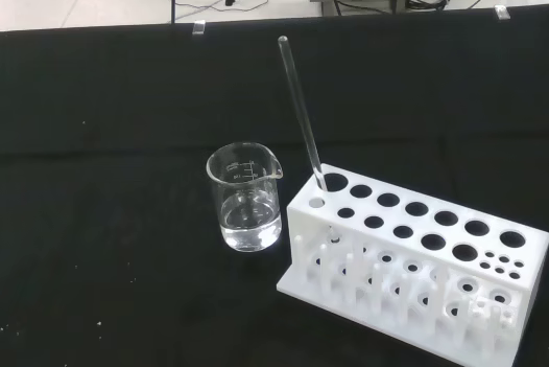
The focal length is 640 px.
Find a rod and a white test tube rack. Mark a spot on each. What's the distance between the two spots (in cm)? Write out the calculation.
Rod: at (284, 44), depth ≈ 51.9 cm
White test tube rack: at (436, 274), depth ≈ 55.0 cm
Gap across the image ≈ 23.2 cm
Depth gap = 55.0 − 51.9 = 3.1 cm
Straight-line distance = √(gap across the image² + depth gap²) = √(23.2² + 3.1²) = 23.4 cm
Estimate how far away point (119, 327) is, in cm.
60.6
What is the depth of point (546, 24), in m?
1.031
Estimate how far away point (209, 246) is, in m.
0.681
